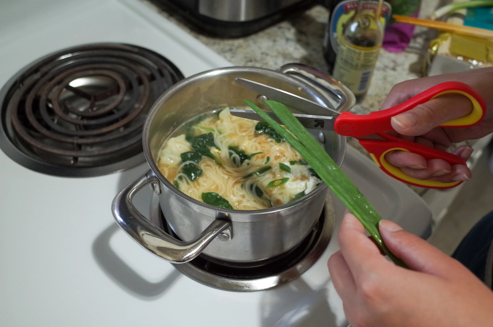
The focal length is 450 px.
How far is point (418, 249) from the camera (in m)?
0.30
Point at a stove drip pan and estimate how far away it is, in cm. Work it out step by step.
Location: (258, 268)
Opposite edges: (174, 265), (322, 253)
Size in pixels = √((322 - 174)² + (265 - 253)²) = 148 px
Real size ≈ 14.5 cm
Distance from the camera = focal length × real size / size in pixels = 450 × 14.5 / 148 = 44.1 cm
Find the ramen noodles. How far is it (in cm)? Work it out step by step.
Location: (235, 163)
Opposite edges: (160, 149), (320, 180)
Size in pixels = √((320 - 160)² + (180 - 149)²) = 163 px
Real size ≈ 18.7 cm
Distance from the camera = focal length × real size / size in pixels = 450 × 18.7 / 163 = 51.6 cm
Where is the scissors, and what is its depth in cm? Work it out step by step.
Location: (374, 125)
Opposite edges: (232, 109), (479, 121)
Size in pixels = √((479 - 232)² + (121 - 109)²) = 247 px
Real size ≈ 22.4 cm
Distance from the camera = focal length × real size / size in pixels = 450 × 22.4 / 247 = 40.8 cm
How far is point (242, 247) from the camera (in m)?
0.40
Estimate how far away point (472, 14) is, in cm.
66.0
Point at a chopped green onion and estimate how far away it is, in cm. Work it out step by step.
Location: (326, 169)
Opposite edges: (246, 100), (405, 266)
Size in pixels = √((405 - 246)² + (266 - 100)²) = 230 px
Real size ≈ 17.9 cm
Distance from the camera = focal length × real size / size in pixels = 450 × 17.9 / 230 = 35.0 cm
